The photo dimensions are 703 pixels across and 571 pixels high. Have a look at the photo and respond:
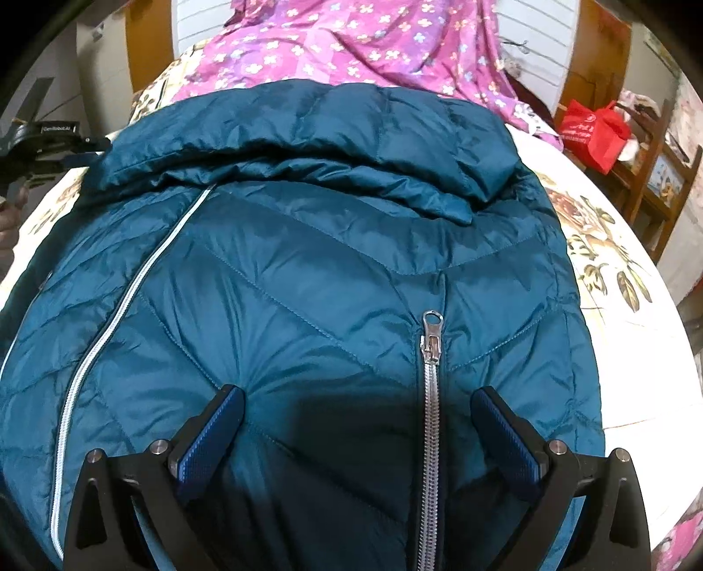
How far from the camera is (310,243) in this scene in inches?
5.59

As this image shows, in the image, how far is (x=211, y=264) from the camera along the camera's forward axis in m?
0.131

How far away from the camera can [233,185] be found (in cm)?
18.0

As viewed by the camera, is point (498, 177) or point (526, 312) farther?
point (498, 177)

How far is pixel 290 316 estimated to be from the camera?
0.116 m

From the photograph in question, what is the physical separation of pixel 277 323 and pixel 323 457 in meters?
0.059

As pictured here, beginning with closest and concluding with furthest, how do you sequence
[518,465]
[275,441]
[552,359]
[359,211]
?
1. [518,465]
2. [275,441]
3. [552,359]
4. [359,211]

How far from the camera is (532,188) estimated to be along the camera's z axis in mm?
166

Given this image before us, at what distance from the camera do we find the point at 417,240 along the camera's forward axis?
0.501 ft

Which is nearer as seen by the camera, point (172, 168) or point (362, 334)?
point (362, 334)

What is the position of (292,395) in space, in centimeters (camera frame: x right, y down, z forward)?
(-2.3, 3.2, 9.7)

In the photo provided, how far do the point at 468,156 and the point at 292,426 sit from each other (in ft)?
0.712

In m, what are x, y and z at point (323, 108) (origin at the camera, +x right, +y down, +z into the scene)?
(-0.025, -0.166, 0.175)

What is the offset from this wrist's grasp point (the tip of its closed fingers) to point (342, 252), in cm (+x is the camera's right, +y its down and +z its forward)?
(-0.7, -6.8, 1.2)

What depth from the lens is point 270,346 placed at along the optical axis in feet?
0.352

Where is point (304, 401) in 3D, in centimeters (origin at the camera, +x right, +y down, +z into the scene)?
(-1.9, 3.3, 9.7)

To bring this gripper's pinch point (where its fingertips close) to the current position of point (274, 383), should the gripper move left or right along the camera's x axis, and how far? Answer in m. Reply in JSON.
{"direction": "left", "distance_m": 0.032}

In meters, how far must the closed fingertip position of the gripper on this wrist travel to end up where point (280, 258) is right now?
0.075

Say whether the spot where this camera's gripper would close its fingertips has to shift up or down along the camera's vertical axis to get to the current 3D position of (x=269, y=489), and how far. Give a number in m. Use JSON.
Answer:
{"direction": "down", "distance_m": 0.025}

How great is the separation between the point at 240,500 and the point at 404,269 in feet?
0.424

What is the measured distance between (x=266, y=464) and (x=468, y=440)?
0.253 feet

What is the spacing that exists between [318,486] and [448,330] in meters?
0.087

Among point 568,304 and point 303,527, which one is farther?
point 568,304

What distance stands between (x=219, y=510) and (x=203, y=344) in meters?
0.069

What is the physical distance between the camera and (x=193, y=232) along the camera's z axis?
0.485 ft

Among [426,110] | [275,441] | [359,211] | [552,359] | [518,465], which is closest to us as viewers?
[518,465]

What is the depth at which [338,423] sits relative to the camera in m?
0.093
